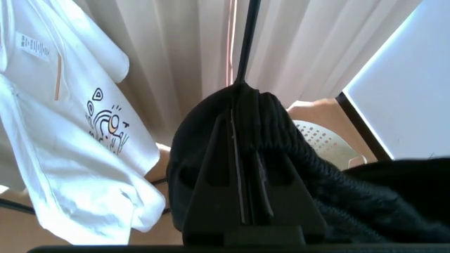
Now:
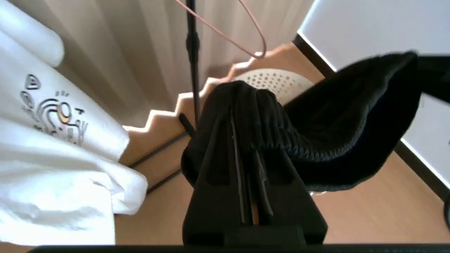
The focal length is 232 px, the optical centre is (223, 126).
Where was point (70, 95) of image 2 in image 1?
[122, 110]
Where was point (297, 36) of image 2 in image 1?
[341, 94]
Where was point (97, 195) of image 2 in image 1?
[123, 205]
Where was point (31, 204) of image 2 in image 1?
[72, 201]
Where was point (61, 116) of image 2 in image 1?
[110, 126]
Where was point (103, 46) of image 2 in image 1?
[160, 72]
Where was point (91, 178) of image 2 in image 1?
[121, 189]
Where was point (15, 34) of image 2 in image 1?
[97, 54]
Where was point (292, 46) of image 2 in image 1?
[335, 102]
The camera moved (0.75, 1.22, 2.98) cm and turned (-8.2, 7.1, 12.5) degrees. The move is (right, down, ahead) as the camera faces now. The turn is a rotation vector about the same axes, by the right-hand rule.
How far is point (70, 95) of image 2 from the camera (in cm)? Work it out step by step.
Same point in image 1: (122, 110)
Lens distortion: small
With the camera's turn undone = (122, 110) rotated by (8.2, -7.1, -12.5) degrees = (79, 102)
Shift in x = 79 - 70 = 9 px, too small to triangulate
Estimated depth ≈ 56.9 cm
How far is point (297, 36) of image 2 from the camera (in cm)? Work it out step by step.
Same point in image 1: (341, 94)
Lens distortion: small
With the camera's turn undone = (341, 94) rotated by (8.2, -7.1, -12.5) degrees = (298, 40)
Shift in y = 40 - 36 = 4 px, too small to triangulate
Estimated depth ≈ 160.0 cm
